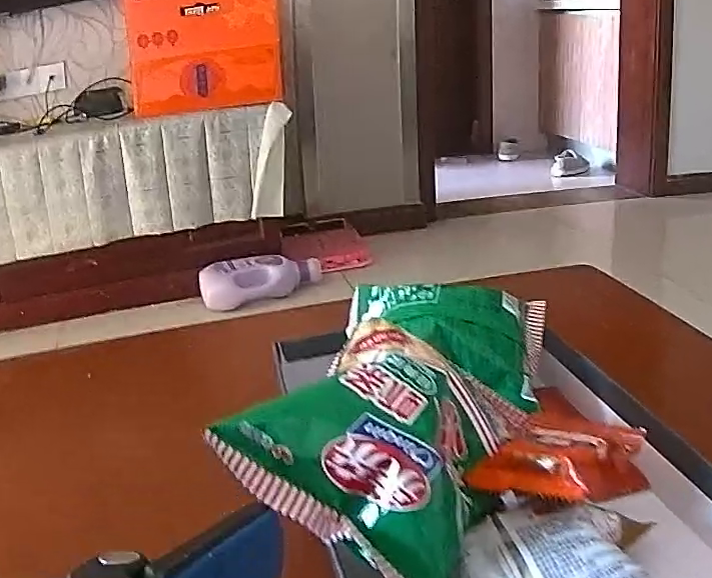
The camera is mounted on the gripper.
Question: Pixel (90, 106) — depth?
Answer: Close to 2.110 metres.

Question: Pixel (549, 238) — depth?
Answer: Close to 2.280 metres.

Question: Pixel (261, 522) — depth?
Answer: Close to 0.124 metres.

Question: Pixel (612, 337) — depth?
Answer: Close to 0.511 metres.

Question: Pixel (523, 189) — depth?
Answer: Close to 2.976 metres.

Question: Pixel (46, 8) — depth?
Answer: Close to 2.031 metres.

